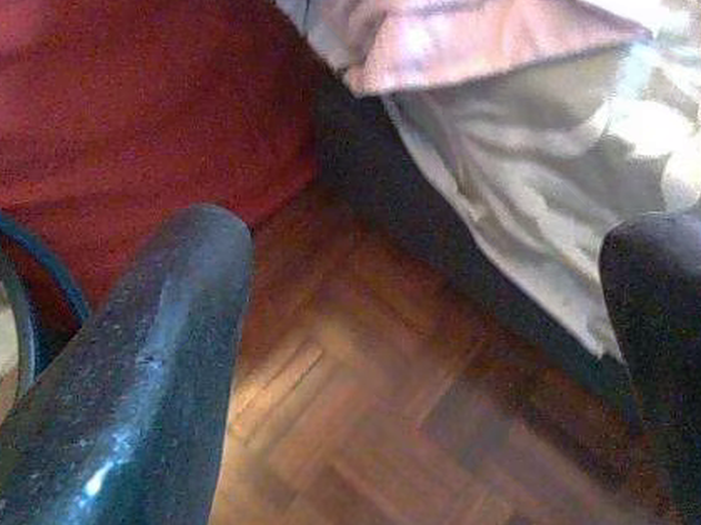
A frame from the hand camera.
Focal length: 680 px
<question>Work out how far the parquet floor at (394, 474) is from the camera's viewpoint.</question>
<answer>Around 69.9 cm.</answer>
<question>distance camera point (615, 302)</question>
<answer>That's 10.0 cm.</answer>
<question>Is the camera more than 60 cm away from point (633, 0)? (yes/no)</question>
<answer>no</answer>
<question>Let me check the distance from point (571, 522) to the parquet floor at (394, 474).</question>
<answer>Around 18.2 cm, point to point.</answer>
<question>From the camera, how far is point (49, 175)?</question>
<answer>Depth: 52.3 cm.</answer>
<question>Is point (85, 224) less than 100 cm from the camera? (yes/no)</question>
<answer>yes</answer>
